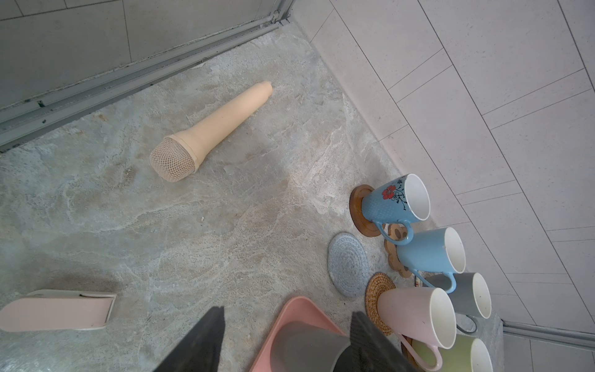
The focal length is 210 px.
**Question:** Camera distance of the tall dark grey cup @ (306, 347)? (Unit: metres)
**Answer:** Depth: 0.239 m.

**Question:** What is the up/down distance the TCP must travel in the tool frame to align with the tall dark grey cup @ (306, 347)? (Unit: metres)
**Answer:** Looks like 0.162 m down.

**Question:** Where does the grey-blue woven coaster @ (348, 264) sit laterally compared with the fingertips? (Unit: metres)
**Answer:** 0.118 m to the right, approximately.

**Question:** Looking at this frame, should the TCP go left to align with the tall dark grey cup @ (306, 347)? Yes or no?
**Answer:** No.

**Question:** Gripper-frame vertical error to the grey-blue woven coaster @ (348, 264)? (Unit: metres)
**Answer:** You'd move 0.194 m down.

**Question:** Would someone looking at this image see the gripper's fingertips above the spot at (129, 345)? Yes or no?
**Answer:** Yes.

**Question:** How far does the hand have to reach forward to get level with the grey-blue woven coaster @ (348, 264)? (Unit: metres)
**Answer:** 0.237 m ahead.

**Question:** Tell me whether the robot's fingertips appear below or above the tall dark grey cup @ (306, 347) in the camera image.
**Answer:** In the camera image, the robot's fingertips are above the tall dark grey cup @ (306, 347).

